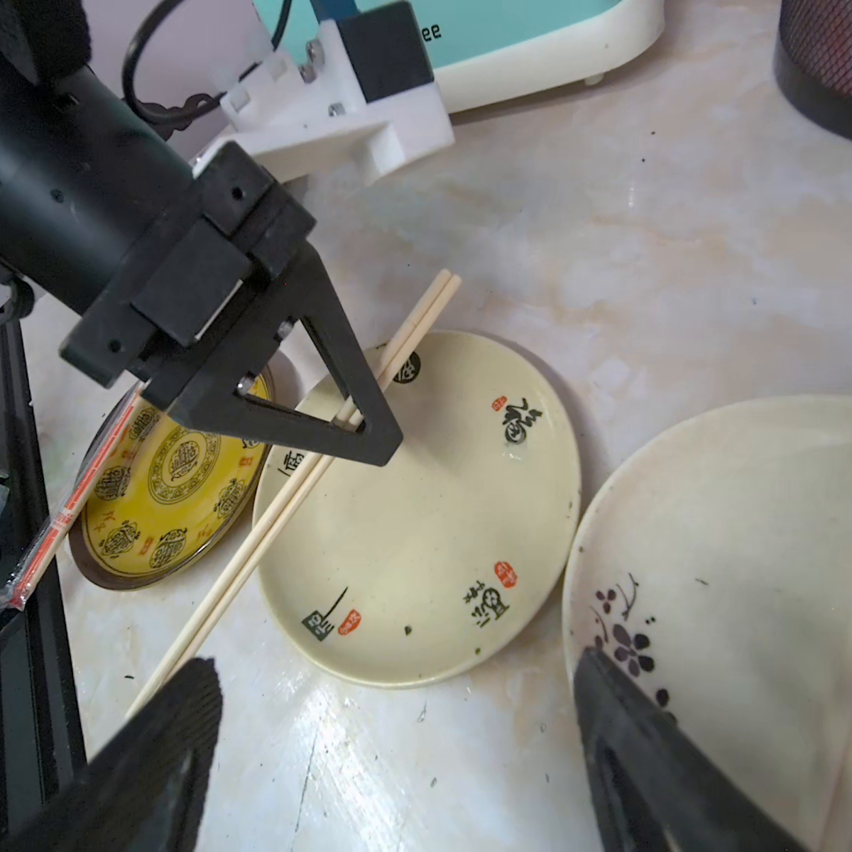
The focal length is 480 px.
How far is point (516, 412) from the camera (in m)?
0.217
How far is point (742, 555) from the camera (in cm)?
16.2
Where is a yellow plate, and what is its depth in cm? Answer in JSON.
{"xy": [177, 481], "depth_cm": 29.2}
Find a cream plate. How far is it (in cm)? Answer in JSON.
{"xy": [413, 563], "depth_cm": 20.7}
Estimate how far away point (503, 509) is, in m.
0.202
